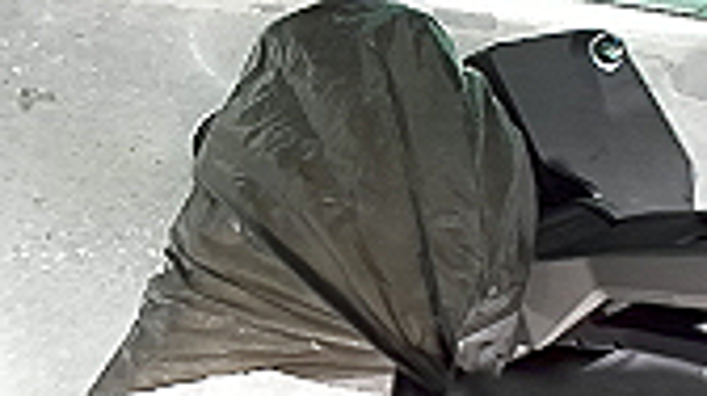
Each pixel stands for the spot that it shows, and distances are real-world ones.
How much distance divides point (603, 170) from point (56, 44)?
0.939m

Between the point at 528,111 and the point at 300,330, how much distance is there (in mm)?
478

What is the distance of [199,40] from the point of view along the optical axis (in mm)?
744

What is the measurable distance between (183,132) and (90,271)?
289 millimetres

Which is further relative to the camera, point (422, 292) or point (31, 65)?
point (31, 65)

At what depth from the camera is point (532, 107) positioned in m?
0.528

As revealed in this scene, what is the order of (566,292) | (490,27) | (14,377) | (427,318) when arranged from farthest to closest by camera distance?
(490,27) > (14,377) > (566,292) > (427,318)

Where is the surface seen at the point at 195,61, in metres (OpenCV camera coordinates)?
(-0.304, -0.264, 0.736)

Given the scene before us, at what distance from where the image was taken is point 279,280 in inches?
6.14

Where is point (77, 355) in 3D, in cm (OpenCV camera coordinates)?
(-45.8, 26.4, 63.3)

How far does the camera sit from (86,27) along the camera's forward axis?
71.5 centimetres

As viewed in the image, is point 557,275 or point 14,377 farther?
point 14,377

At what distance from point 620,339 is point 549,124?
33.3 cm

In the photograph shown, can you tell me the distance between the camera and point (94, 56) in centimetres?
70.7

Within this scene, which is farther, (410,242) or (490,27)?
(490,27)

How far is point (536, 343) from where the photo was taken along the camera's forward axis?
31.3 cm

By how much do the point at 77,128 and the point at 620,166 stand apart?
34.75 inches

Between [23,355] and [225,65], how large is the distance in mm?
604

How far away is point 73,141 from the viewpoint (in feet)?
2.229

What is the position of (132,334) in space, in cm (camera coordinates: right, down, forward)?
(-10.2, 6.4, 17.7)

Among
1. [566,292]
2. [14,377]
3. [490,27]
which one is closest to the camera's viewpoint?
[566,292]

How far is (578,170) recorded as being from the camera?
511mm

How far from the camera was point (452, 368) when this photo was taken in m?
0.134
